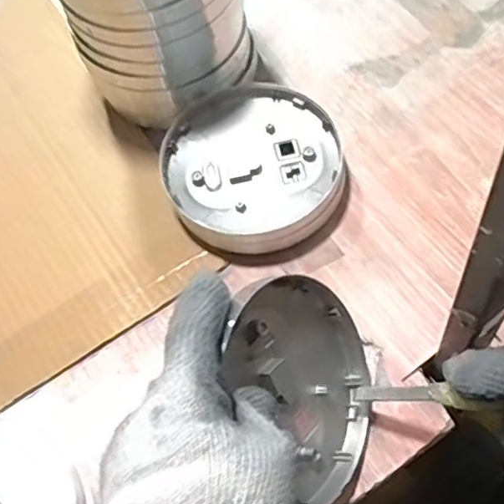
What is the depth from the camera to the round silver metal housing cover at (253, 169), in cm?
48.7
